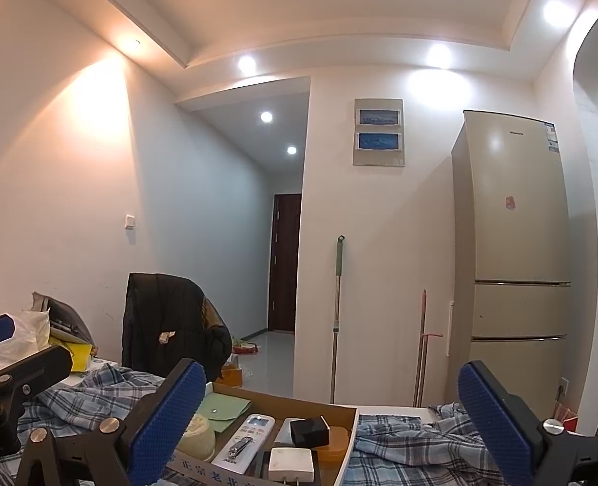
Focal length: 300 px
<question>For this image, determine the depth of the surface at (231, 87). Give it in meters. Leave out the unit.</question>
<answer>2.21</answer>
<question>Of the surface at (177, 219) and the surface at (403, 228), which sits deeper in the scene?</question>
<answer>surface at (177, 219)</answer>
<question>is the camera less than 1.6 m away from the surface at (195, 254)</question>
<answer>no</answer>
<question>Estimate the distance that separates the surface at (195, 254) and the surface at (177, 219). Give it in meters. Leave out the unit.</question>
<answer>0.44</answer>
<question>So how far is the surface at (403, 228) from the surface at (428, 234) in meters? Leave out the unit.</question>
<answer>0.15</answer>
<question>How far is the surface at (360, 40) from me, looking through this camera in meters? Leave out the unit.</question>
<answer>1.65</answer>
